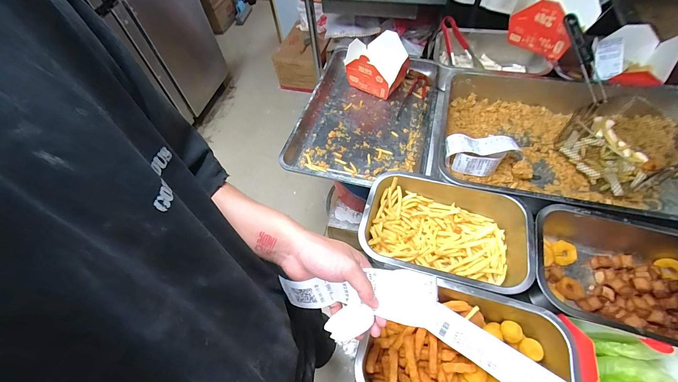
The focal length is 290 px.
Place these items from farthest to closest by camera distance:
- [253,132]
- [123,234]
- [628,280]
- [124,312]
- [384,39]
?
[253,132], [384,39], [628,280], [123,234], [124,312]

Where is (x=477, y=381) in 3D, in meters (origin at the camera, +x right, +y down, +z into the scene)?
(0.223, 0.306, 0.474)

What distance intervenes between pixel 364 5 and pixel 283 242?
149.0 cm

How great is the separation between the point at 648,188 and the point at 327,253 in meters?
0.79

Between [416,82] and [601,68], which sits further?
[416,82]

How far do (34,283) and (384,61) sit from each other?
1069mm

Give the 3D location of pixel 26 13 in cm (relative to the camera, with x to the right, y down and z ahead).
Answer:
(-18.6, -10.6, 17.5)

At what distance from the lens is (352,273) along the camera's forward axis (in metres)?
0.33

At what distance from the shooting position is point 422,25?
1514mm

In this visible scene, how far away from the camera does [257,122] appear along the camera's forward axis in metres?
2.23

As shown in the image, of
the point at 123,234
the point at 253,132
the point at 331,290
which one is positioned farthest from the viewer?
the point at 253,132

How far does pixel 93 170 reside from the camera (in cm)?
18.8

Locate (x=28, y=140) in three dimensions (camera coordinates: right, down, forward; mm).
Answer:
(-169, -28, 160)

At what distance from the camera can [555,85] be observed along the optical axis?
29.77 inches

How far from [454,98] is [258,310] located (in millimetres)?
792

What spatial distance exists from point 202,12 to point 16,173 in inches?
95.95

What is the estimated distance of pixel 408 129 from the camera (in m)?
0.91

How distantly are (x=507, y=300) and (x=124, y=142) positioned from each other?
55.2 cm

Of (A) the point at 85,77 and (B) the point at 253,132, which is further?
(B) the point at 253,132

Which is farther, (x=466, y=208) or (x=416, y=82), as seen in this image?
(x=416, y=82)

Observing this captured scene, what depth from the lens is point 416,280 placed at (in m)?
0.33

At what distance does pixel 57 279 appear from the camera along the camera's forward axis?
0.508 ft

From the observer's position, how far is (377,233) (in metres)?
0.62
